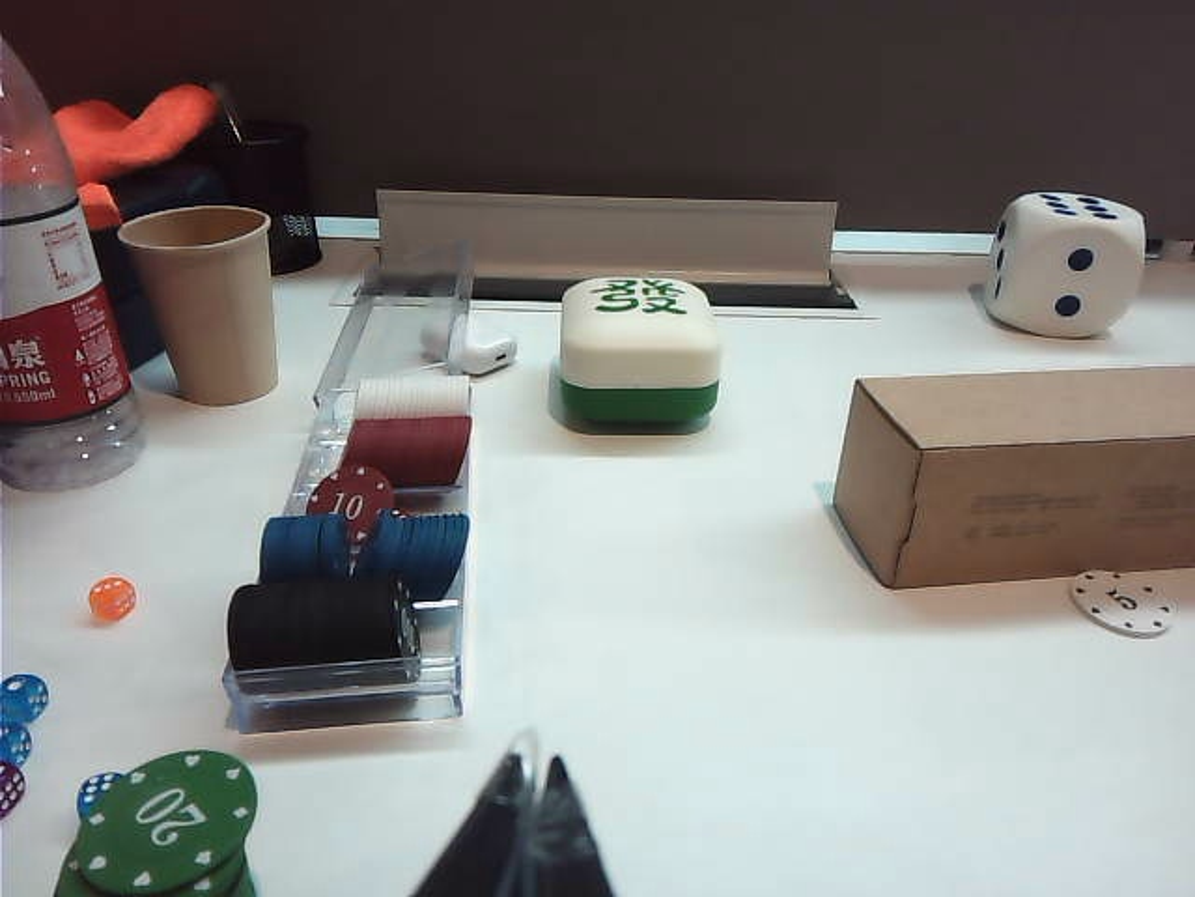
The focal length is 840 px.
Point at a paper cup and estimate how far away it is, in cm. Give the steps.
Pixel: (202, 303)
Edges: (193, 206), (201, 404)
Size in the image = √((201 − 193)² + (404 − 206)²) = 198 px
True size ≈ 11.1 cm
Depth = focal length × true size ÷ size in the image = 840 × 11.1 ÷ 198 = 47.1 cm
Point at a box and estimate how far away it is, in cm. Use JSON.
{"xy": [1020, 477], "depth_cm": 33.7}
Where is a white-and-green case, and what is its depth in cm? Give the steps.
Pixel: (639, 348)
Edges: (559, 353), (720, 357)
Size in the image = √((720 − 559)² + (357 − 353)²) = 161 px
True size ≈ 8.4 cm
Depth = focal length × true size ÷ size in the image = 840 × 8.4 ÷ 161 = 43.8 cm
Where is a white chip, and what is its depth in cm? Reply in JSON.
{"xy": [1121, 600], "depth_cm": 35.2}
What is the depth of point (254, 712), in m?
0.290
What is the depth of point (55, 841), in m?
0.249
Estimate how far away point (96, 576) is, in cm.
35.2
